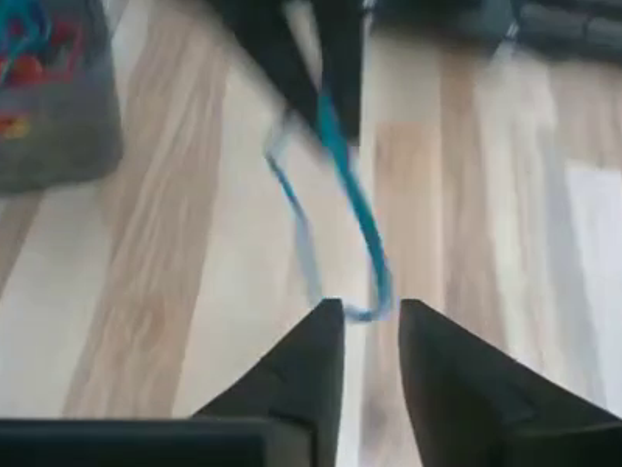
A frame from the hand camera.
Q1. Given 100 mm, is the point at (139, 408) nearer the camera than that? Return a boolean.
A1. False

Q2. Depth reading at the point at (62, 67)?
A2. 307 mm

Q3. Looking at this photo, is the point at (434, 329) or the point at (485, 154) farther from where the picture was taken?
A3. The point at (485, 154)

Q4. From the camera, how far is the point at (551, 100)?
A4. 363 mm

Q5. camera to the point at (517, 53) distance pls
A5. 381 mm

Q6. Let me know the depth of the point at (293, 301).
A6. 263 mm

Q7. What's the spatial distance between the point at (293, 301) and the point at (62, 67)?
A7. 201 mm

